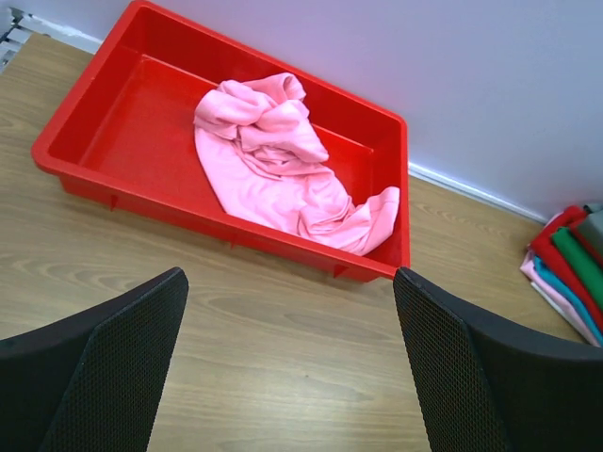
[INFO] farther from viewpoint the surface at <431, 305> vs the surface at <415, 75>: the surface at <415, 75>
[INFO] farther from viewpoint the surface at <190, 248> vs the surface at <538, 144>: the surface at <538, 144>
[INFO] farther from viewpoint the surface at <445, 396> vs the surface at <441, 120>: the surface at <441, 120>
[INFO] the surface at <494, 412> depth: 7.2 cm
